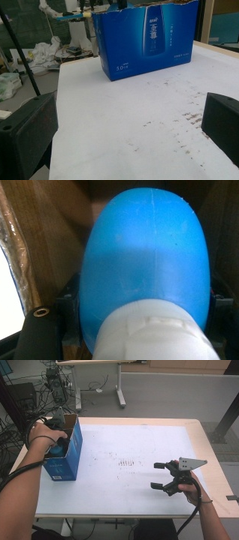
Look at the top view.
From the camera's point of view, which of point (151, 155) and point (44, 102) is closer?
point (44, 102)

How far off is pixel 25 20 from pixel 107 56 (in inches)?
119.28

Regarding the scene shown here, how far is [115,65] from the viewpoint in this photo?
1.347 ft

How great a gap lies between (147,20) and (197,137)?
27.6 cm

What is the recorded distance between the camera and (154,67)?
17.71 inches

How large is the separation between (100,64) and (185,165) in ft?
1.392

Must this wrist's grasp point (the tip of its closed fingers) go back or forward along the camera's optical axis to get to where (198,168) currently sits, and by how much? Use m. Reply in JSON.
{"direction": "forward", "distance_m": 0.086}

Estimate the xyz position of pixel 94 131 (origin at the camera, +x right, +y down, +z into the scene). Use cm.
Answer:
(-4.2, 7.0, 27.3)

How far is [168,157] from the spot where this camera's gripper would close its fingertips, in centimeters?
14.5

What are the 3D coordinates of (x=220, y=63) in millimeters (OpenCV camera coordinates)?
(275, -71, 452)

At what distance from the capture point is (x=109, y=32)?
36.9 centimetres

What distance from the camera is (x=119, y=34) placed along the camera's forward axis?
378 mm

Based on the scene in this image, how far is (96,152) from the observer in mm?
235

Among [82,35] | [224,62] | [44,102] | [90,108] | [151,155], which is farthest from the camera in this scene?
[82,35]

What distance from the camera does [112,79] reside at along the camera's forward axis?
42.4 cm

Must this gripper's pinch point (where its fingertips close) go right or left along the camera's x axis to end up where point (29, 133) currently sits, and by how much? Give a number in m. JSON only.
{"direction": "left", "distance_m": 0.042}

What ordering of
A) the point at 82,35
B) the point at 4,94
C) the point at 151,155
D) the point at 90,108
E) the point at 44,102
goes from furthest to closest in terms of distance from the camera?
the point at 82,35 → the point at 4,94 → the point at 90,108 → the point at 151,155 → the point at 44,102

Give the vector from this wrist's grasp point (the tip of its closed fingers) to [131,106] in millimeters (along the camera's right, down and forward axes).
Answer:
(19, 26, 213)

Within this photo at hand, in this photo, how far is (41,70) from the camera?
2.565m

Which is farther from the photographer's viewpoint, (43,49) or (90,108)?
(43,49)

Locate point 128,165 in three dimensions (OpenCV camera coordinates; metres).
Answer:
(0.011, 0.098, 0.212)

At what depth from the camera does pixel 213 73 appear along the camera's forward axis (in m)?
0.407

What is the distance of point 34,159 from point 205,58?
0.532 m

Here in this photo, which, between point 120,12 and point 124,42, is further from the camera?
point 124,42

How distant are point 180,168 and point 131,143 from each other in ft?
0.242

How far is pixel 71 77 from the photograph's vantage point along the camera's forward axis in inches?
19.32

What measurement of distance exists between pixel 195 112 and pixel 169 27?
0.752 ft
